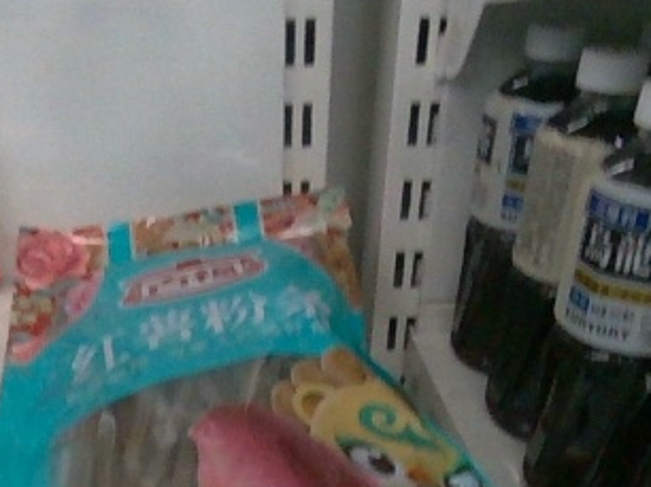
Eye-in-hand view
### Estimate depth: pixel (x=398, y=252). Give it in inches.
around 22.7 in

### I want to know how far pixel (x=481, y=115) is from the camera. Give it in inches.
around 20.9 in

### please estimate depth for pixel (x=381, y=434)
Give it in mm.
around 331 mm

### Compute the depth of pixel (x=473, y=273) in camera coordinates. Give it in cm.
around 53.1 cm

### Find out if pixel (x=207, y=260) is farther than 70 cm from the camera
no

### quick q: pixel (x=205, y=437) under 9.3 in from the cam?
no

